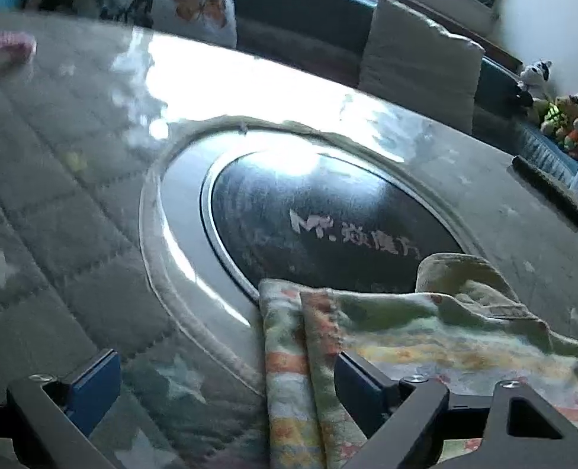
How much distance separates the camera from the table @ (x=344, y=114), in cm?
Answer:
Roughly 51.1 cm.
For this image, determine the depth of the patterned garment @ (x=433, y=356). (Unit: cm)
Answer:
The camera is 22.1 cm from the patterned garment @ (x=433, y=356).
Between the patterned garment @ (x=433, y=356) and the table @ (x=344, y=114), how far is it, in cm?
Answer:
About 35.7 cm.
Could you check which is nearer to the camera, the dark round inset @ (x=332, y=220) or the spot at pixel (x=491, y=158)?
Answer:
The dark round inset @ (x=332, y=220) sits closer.
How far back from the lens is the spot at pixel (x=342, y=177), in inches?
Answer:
15.2 in.
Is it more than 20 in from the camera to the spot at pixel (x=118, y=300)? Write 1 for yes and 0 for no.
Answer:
0
